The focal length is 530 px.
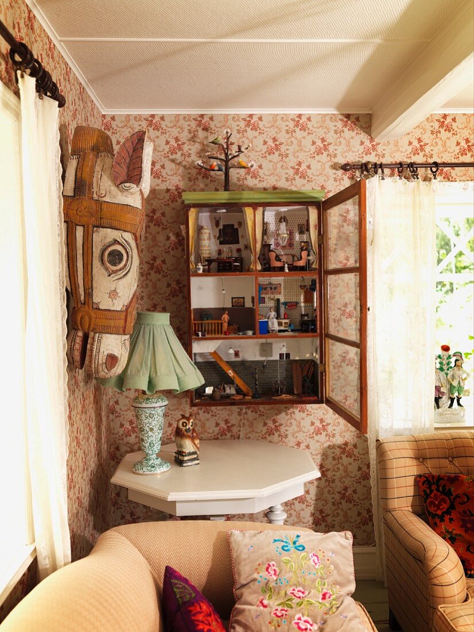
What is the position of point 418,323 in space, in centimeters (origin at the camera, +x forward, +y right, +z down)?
(299, 103, 4)

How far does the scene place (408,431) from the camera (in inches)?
119

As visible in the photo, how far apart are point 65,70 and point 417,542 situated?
2.47 m

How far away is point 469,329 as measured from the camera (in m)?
3.43

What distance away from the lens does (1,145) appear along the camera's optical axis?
64.2 inches

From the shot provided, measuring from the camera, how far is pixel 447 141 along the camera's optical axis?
10.1ft

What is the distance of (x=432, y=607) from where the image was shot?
6.81ft

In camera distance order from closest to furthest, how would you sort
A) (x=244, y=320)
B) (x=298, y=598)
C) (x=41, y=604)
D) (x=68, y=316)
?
(x=41, y=604) → (x=298, y=598) → (x=68, y=316) → (x=244, y=320)

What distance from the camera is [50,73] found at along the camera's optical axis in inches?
78.6

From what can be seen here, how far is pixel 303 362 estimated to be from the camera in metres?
2.98

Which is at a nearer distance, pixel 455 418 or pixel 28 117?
pixel 28 117

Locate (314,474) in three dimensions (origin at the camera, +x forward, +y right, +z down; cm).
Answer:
(248, 37, 74)

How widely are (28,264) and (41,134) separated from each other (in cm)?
41

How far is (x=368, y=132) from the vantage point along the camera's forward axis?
9.98 ft

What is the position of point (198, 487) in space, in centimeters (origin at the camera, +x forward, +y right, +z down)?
(229, -17, 74)

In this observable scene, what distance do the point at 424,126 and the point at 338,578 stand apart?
2.48m

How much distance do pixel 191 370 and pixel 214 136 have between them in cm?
137

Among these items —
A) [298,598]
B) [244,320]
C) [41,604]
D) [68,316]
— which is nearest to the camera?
[41,604]

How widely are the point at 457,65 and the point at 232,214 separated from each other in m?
1.29

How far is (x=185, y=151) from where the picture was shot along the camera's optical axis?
2980mm

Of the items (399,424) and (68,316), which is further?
(399,424)

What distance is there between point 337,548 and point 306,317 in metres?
1.34

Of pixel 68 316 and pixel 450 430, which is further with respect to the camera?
pixel 450 430
